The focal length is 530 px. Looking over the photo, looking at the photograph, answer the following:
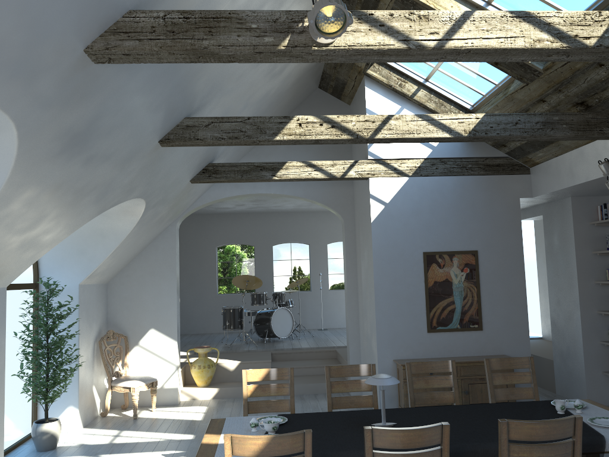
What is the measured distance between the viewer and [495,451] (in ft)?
10.7

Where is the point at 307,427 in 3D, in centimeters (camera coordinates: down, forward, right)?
(142, 377, 2)

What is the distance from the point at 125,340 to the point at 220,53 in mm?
5827

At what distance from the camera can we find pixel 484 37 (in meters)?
3.06

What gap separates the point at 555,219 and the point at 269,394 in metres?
5.09

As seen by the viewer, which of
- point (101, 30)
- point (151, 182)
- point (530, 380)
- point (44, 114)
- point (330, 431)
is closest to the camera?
point (101, 30)

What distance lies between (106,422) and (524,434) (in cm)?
572

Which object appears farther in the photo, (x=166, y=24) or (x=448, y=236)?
(x=448, y=236)

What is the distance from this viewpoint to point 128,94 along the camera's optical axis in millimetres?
3711

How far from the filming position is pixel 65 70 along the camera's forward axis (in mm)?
2918

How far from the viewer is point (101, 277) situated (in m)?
7.29

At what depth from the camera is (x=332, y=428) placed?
373 centimetres

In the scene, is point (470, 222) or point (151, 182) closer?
point (151, 182)

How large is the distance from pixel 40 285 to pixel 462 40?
19.2 ft

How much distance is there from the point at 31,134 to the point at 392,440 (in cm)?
272

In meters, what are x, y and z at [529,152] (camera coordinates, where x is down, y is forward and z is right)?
(-0.97, 6.76, 2.88)

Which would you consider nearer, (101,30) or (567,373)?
(101,30)

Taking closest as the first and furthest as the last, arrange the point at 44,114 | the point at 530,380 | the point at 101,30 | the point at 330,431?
the point at 101,30, the point at 44,114, the point at 330,431, the point at 530,380

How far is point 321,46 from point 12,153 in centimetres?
196

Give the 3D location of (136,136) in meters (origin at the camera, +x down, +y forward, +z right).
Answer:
(-0.76, 4.39, -1.40)

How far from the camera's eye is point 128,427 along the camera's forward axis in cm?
664

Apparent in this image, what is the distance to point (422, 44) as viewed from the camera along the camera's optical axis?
3032 mm

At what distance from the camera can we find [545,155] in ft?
21.6
